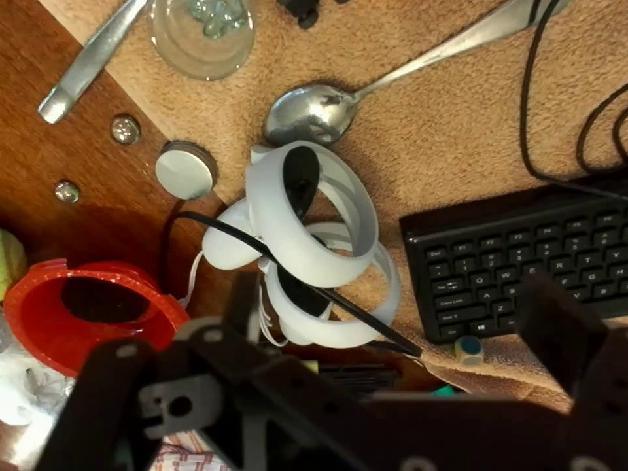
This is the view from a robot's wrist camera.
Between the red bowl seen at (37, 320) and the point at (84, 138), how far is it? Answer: 17.4 cm
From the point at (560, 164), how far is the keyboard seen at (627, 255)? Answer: 8.6 cm
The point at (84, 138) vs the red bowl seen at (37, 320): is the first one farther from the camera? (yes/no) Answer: no
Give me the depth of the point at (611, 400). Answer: 8.8 cm
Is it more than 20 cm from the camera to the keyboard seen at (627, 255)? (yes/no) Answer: yes
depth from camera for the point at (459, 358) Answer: 41.1 cm
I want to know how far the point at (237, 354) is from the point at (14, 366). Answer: 45.7 cm
